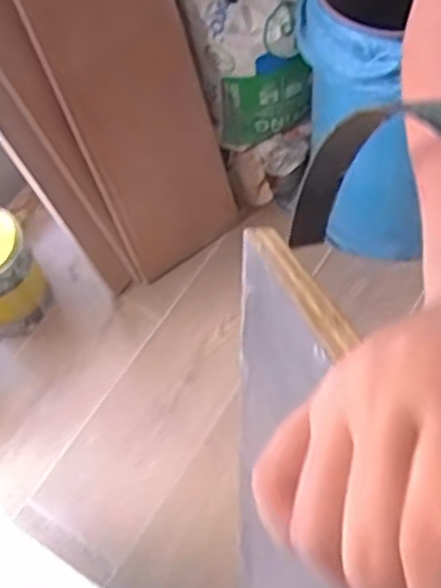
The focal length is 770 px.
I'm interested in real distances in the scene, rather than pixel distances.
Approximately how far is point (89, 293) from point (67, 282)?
4.5 cm

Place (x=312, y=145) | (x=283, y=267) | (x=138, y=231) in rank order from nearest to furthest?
(x=283, y=267) → (x=312, y=145) → (x=138, y=231)

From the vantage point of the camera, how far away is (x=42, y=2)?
3.927ft

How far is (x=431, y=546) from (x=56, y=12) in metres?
1.213

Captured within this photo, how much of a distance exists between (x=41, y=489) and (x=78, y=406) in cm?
16.2

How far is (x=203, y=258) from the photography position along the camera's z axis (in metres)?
1.466

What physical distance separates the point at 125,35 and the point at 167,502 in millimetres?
813

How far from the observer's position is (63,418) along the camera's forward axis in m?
1.390

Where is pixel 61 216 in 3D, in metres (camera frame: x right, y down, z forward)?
(-0.304, -0.149, 1.468)

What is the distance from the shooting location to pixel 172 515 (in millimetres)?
1267

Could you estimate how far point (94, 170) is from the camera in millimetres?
1488

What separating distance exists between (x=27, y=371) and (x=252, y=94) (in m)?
0.641

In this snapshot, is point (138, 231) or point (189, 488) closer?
point (189, 488)

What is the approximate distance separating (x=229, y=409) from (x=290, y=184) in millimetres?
463

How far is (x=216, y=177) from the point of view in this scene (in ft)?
5.422

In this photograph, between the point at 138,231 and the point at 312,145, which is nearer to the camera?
the point at 312,145

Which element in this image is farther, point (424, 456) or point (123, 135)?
point (123, 135)

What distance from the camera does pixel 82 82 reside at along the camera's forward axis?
135.7cm

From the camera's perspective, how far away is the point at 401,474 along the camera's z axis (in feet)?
0.641

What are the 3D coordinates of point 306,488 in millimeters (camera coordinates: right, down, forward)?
(25, 56, 224)

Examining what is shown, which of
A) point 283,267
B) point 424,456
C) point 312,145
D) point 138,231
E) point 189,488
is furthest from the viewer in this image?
point 138,231

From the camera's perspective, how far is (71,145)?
1.425 m

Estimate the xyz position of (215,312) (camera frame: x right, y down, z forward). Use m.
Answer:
(-0.009, 0.035, 1.431)
